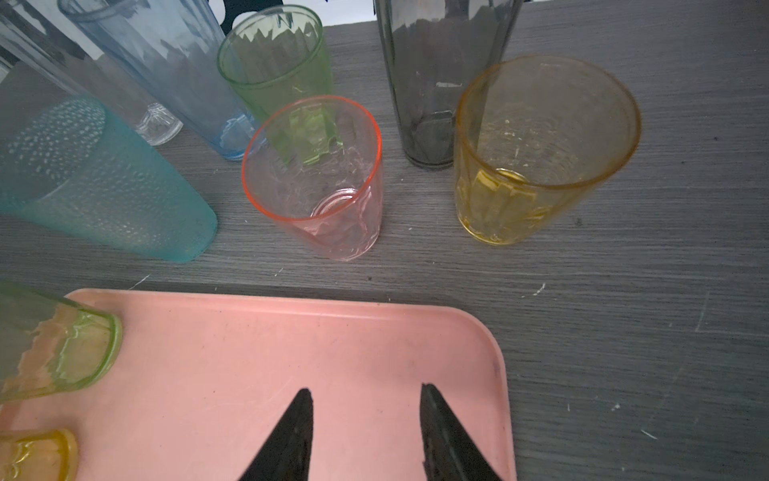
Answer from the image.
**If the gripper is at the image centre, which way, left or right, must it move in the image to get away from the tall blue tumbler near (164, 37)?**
Right.

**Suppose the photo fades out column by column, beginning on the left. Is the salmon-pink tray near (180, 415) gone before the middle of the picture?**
Yes.

